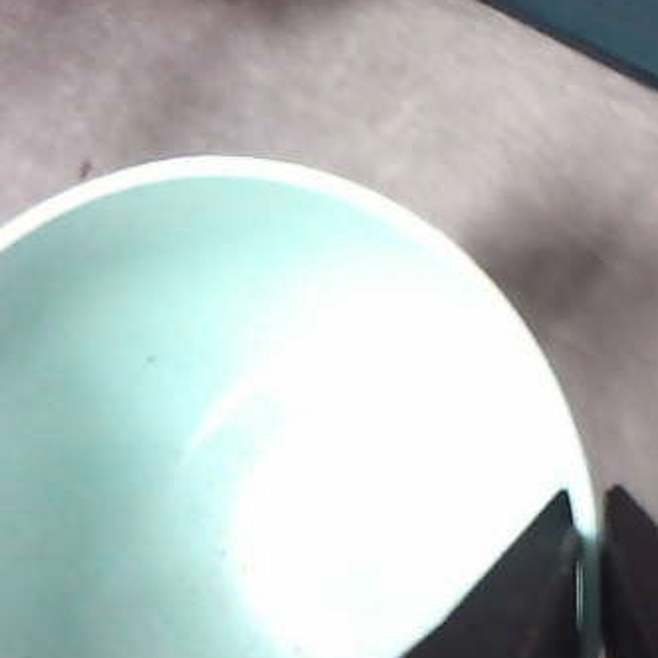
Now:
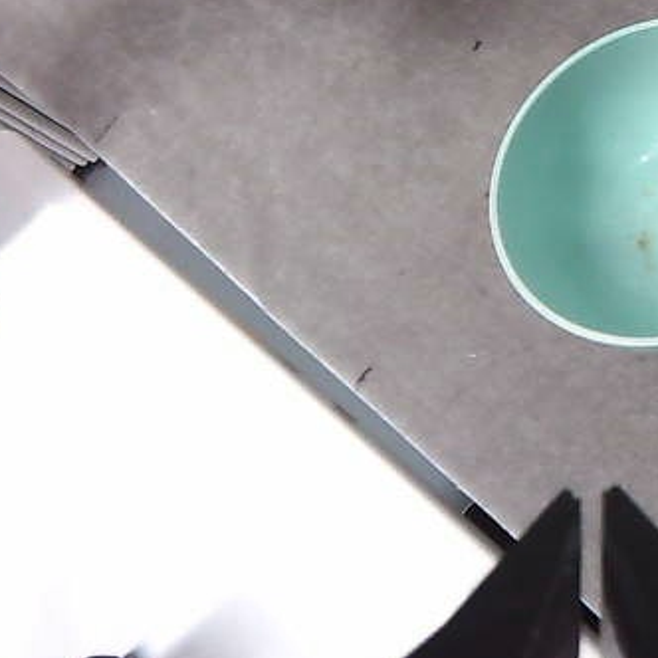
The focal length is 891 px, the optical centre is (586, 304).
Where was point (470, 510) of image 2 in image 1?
out of view
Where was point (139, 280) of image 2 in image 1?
out of view
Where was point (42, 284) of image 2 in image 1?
out of view
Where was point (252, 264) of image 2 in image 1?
out of view
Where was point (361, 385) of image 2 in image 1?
out of view
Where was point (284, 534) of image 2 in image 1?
out of view
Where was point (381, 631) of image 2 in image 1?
out of view
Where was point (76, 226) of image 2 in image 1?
out of view
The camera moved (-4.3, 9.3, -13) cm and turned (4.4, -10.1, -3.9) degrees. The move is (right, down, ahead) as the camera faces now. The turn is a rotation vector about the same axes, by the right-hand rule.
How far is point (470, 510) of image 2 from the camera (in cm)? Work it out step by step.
Match in image 1: out of view, so can't triangulate
Estimated depth: about 34.1 cm
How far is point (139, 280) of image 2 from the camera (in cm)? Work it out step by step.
Match in image 1: out of view, so can't triangulate
Estimated depth: about 42.9 cm
